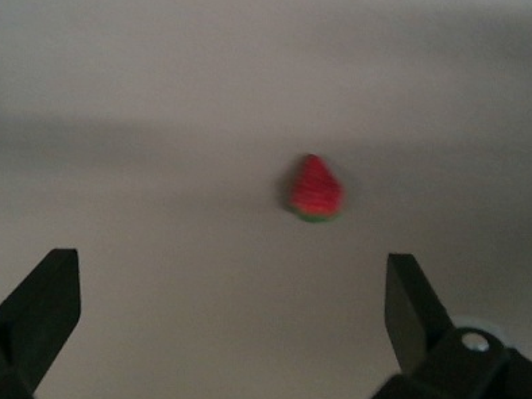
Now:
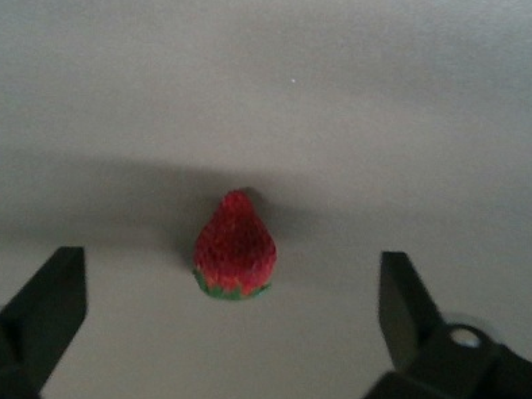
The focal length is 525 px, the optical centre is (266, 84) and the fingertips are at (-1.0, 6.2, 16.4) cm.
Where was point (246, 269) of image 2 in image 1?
[324, 201]
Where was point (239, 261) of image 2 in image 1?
[320, 196]
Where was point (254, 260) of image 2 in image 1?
[329, 195]
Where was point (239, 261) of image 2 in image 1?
[320, 196]
